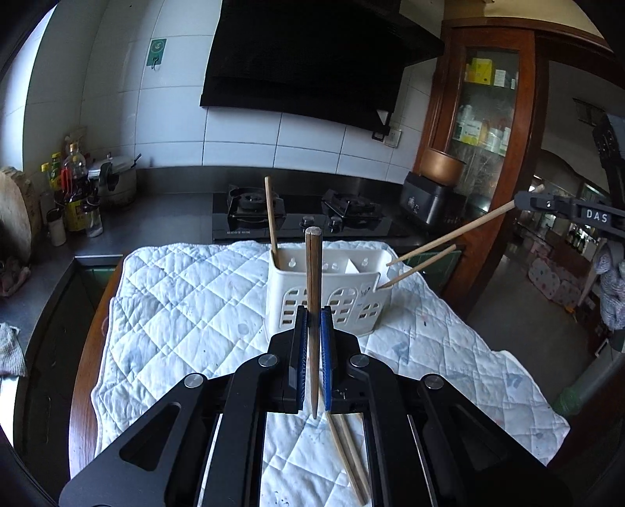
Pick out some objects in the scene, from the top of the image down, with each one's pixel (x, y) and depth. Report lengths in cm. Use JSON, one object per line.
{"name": "copper pot", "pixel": [442, 168], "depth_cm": 92.0}
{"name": "black kitchen appliance", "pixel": [432, 206], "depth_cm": 96.1}
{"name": "black kitchen appliance", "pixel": [247, 206], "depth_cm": 80.7}
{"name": "black gas stove", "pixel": [240, 213], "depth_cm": 78.2}
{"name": "white plastic utensil holder", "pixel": [350, 278], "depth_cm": 31.4}
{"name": "white quilted mat", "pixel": [177, 311], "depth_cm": 36.4}

